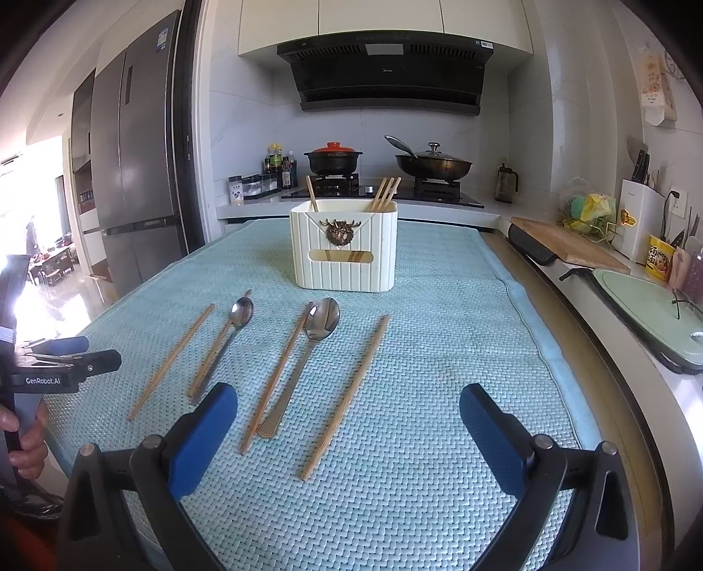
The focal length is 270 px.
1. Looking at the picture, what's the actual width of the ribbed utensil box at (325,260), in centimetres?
15.4 cm
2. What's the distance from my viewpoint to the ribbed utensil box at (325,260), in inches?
15.7 in
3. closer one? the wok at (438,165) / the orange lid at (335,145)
the wok
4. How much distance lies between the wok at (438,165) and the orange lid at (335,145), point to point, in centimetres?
43.6 cm
